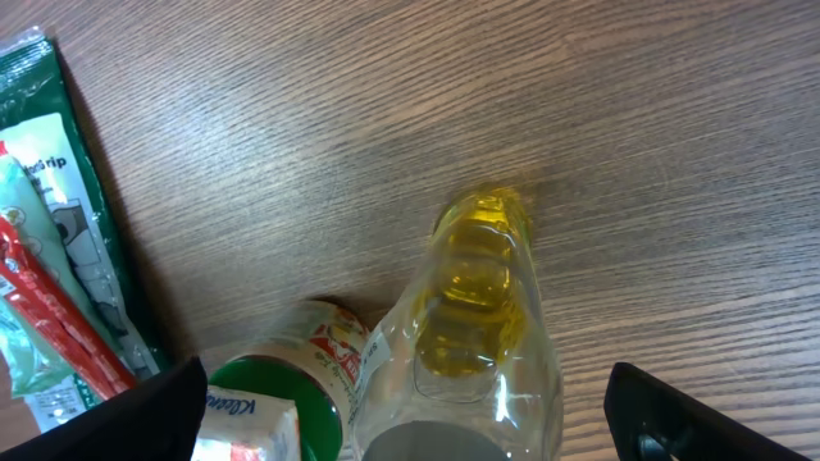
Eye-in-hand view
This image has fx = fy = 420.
(1) When the green packet seen at (41, 140) is spotted before the green-lidded jar seen at (297, 366) during a straight side-to-side glance across the photo, toward which side, right or left, is the glance moving?
Solution: right
(2) For someone opposite the camera, to bring the green packet seen at (41, 140) closer to the green-lidded jar seen at (297, 366), should I say move it to your right or left?
Solution: left
(3) If a horizontal line sweeps up the photo from its bottom edge, which would it touch first, the green packet seen at (41, 140) or the green-lidded jar seen at (297, 366)?
Solution: the green-lidded jar
